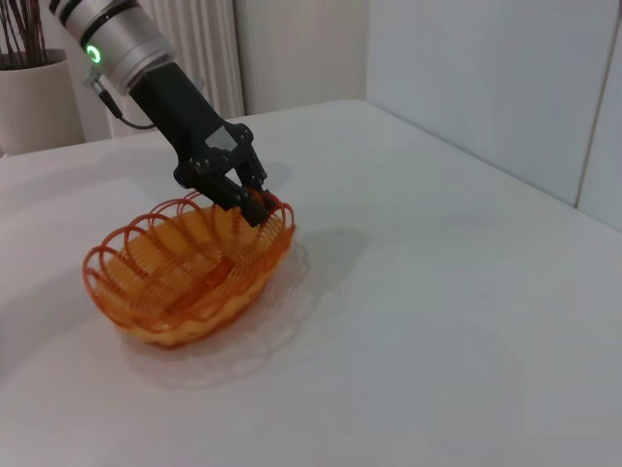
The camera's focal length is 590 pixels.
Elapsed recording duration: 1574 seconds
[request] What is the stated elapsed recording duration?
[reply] 1574 seconds.
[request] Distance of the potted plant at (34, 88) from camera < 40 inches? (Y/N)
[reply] N.
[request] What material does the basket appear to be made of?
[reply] The basket appears to be made of woven plastic or wicker strands.
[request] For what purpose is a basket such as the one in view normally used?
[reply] Holding or serving items such as bread or fruit.
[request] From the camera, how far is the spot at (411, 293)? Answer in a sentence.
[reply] That's 17.3 inches.
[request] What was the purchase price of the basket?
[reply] The photo cannot show this.
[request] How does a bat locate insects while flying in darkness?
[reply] Many bats locate insects by echolocation, emitting calls and listening for the returning echoes.
